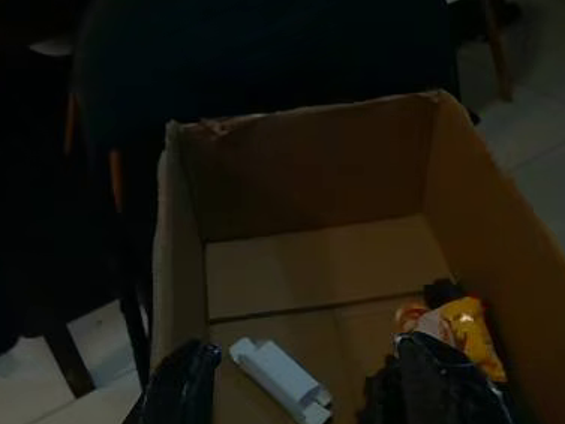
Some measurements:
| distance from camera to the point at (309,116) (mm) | 651 |
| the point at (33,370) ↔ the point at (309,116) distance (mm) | 730 |
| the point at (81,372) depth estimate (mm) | 989 |
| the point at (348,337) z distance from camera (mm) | 611 |
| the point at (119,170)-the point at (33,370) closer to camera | point at (119,170) |
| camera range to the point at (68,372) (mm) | 979 |
